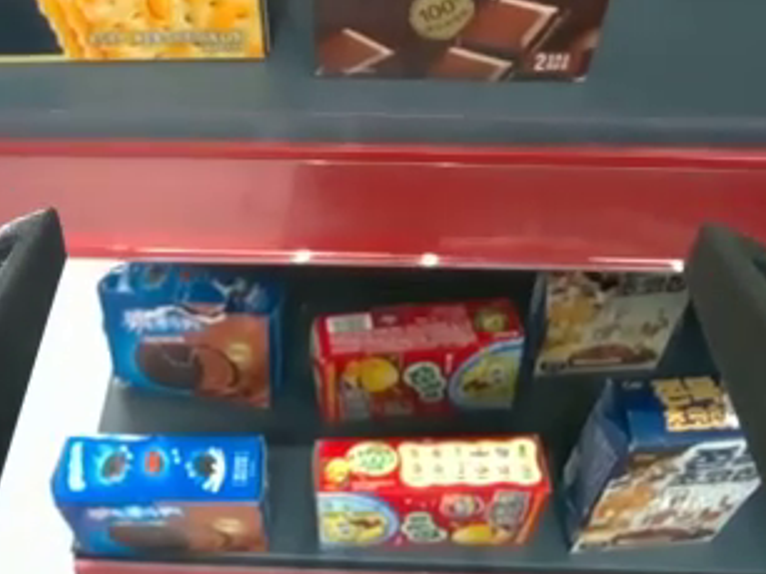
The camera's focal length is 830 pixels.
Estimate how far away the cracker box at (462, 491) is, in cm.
52.9
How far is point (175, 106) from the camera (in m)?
0.25
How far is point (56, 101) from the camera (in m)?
0.26
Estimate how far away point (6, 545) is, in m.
1.08
